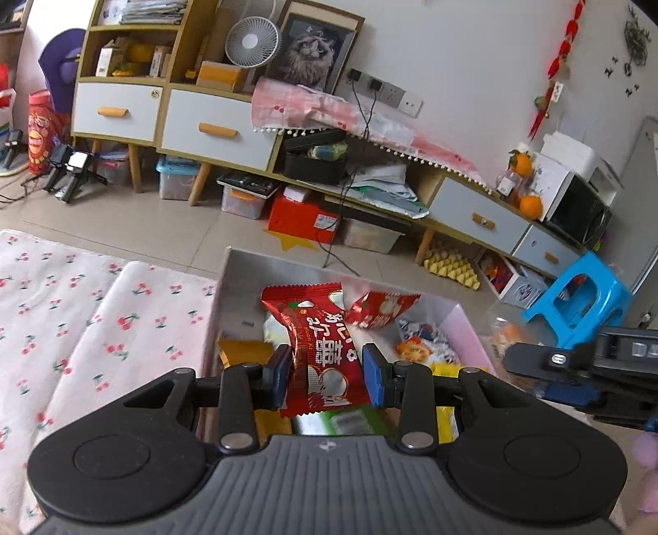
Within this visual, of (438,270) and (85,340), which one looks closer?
(85,340)

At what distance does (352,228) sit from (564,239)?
1021 mm

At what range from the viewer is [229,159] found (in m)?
0.863

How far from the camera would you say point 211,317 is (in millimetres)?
182

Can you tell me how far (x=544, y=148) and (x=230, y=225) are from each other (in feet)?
4.483

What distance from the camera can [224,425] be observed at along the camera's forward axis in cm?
6.5

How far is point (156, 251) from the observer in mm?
749

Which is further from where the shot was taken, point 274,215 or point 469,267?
point 469,267

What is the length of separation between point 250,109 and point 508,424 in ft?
3.021

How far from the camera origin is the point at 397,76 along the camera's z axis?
956 millimetres

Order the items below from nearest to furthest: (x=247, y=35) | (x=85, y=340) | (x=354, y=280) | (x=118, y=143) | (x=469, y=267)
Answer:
(x=85, y=340)
(x=354, y=280)
(x=247, y=35)
(x=118, y=143)
(x=469, y=267)

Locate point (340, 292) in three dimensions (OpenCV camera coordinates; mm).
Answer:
(9, 8, 173)

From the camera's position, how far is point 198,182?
926 millimetres

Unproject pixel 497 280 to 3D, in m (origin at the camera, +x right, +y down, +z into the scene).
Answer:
(0.808, 0.005, 1.282)

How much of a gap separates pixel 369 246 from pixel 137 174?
894mm

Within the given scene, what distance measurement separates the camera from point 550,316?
106.6 centimetres

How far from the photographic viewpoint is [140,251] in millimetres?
727
